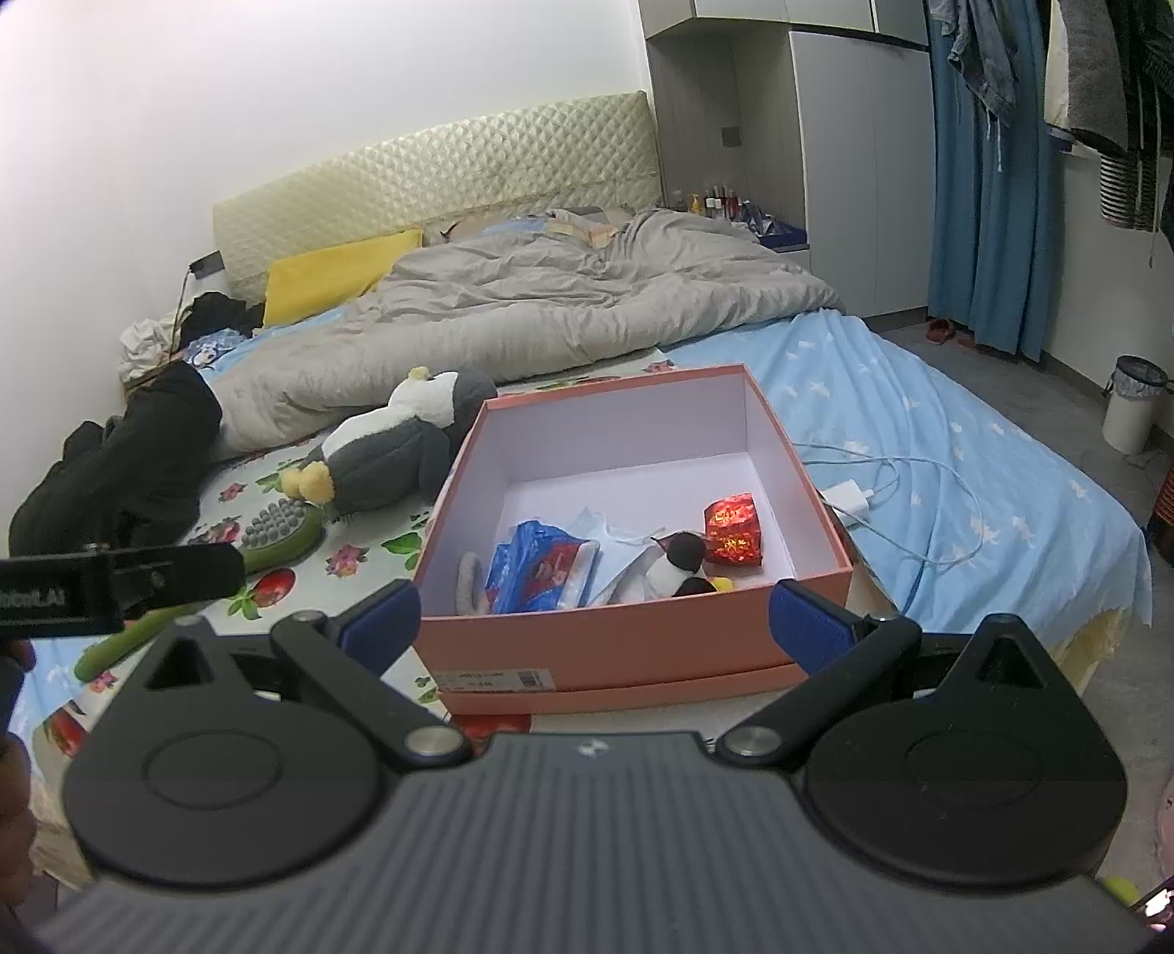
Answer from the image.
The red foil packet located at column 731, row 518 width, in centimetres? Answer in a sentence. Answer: Edge to edge, the red foil packet located at column 731, row 518 spans 5.3 cm.
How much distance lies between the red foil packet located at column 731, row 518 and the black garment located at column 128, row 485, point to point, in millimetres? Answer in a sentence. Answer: The distance separating the red foil packet located at column 731, row 518 and the black garment located at column 128, row 485 is roughly 882 mm.
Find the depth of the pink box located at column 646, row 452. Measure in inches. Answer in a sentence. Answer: The distance between the lens and the pink box located at column 646, row 452 is 25.6 in.
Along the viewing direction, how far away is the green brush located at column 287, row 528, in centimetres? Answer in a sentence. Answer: In this image, the depth of the green brush located at column 287, row 528 is roughly 59.5 cm.
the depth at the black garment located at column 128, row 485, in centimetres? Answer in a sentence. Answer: The black garment located at column 128, row 485 has a depth from the camera of 63.1 cm.
